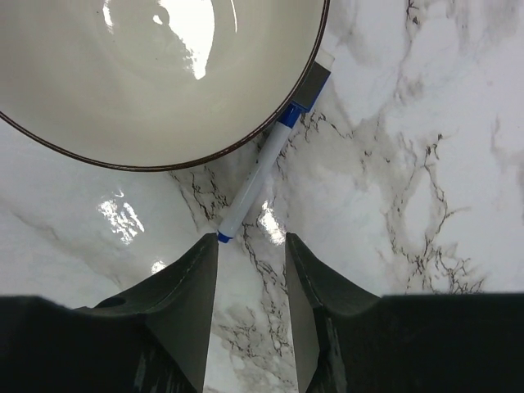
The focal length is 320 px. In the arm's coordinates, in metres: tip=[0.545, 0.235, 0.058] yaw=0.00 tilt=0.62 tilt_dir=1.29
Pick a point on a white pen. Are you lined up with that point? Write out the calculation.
White pen: at (258, 181)
Where the gripper would land if it went straight down: (243, 220)
Error right in the picture ≈ 0.009 m
Error up in the picture ≈ 0.020 m
Picture right, in the arm's axes = (cos(yaw), sin(yaw)) = (cos(0.00), sin(0.00)) = (1.000, 0.000)
Picture up, in the arm's axes = (-sin(yaw), cos(yaw)) = (0.000, 1.000)
Move = error right × picture right + error up × picture up = 0.009 × (1.000, 0.000) + 0.020 × (0.000, 1.000) = (0.009, 0.020) m
Goal = tip + move = (0.545, 0.235) + (0.009, 0.020) = (0.554, 0.255) m
Length of the move = √(0.009² + 0.020²) = 0.022 m
Lined up (within 0.02 m)? 0.022 ≥ 0.02, so no
